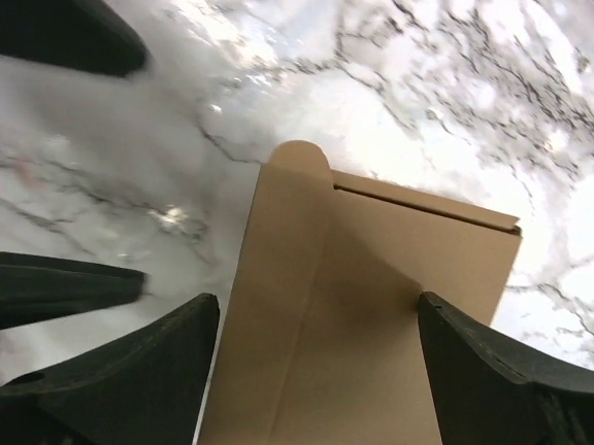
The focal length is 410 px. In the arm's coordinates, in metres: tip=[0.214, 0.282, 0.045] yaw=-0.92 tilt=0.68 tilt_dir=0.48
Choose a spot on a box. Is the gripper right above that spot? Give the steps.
Box: pixel (320, 406)
Going straight down, the gripper lands at: (316, 302)
Error right in the image ≈ 0.000 m
Error up in the image ≈ -0.040 m
Image right, in the arm's axes = (cos(yaw), sin(yaw)) = (cos(-0.92), sin(-0.92)) = (0.606, -0.796)
Image up, in the arm's axes = (-sin(yaw), cos(yaw)) = (0.796, 0.606)
Move = error right * image right + error up * image up = 0.000 * (0.606, -0.796) + (-0.040) * (0.796, 0.606) = (-0.032, -0.024) m
Target = tip + move = (0.214, 0.282) + (-0.032, -0.024) = (0.182, 0.258) m
Length of the move = sqrt((-0.032)^2 + (-0.024)^2) = 0.040 m
Lined up (within 0.02 m)? 0.040 >= 0.02, so no
